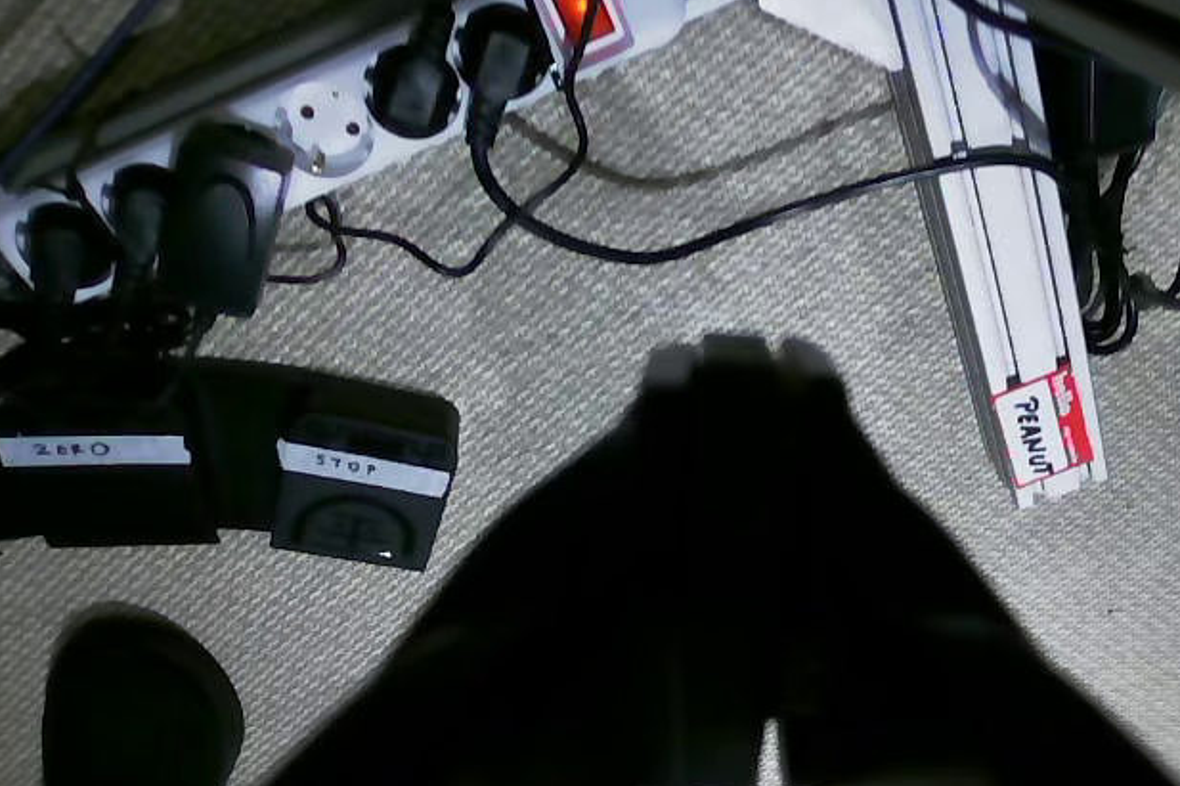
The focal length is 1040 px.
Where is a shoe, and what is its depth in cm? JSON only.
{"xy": [138, 708], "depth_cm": 56.2}
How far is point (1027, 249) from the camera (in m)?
0.429
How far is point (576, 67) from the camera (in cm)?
37.9
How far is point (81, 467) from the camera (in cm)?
46.8
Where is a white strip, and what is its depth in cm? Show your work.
Location: (308, 459)
Endpoints: (278, 454), (447, 485)
Size in the image = sqrt((447 - 278)^2 + (485 - 454)^2) = 172 px
Physical size: about 7.7 cm
Depth = focal length * physical size / size in the image = 1040 * 7.7 / 172 = 46.6 cm
